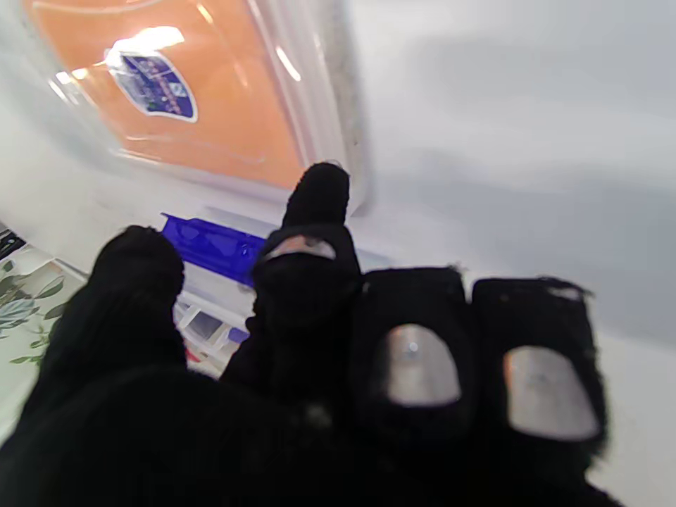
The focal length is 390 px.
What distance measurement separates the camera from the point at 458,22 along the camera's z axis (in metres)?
0.113

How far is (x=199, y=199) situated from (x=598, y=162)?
23.0 cm

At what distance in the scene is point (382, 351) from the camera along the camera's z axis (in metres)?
0.064

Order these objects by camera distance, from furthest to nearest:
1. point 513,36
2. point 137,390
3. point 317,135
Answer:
point 317,135 → point 513,36 → point 137,390

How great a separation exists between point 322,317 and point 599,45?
0.103 m

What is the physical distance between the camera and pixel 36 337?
849 millimetres

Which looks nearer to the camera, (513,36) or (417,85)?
(513,36)

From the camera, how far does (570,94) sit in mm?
113

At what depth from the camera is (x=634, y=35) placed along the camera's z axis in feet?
0.319

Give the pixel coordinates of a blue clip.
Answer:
[212,246]

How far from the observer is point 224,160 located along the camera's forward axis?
0.215 metres

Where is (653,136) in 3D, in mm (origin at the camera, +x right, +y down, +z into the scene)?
(91, -34, 111)

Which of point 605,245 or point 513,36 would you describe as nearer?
point 513,36

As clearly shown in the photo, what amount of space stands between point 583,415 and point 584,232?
0.106 m

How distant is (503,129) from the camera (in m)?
0.130

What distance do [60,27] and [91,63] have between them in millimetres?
21

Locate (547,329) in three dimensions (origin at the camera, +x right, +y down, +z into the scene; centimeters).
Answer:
(3.6, 1.3, 6.6)

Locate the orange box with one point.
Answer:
(198, 105)

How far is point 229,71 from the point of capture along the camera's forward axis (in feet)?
0.534
